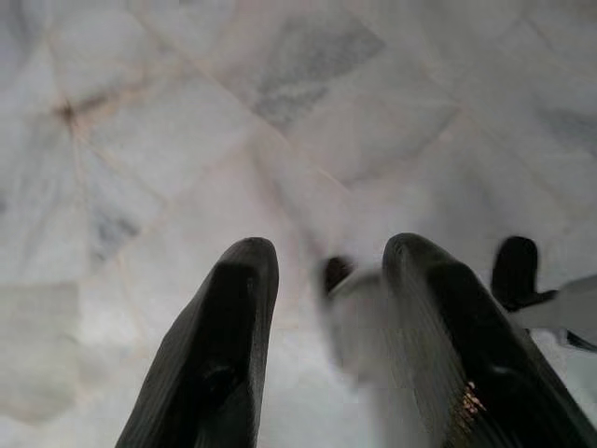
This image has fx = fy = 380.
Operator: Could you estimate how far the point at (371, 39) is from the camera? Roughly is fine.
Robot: 27 inches
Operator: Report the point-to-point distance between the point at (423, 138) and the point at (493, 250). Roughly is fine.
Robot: 9 inches
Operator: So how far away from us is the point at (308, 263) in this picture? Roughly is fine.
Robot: 26 inches
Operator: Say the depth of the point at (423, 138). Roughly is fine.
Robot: 26 inches
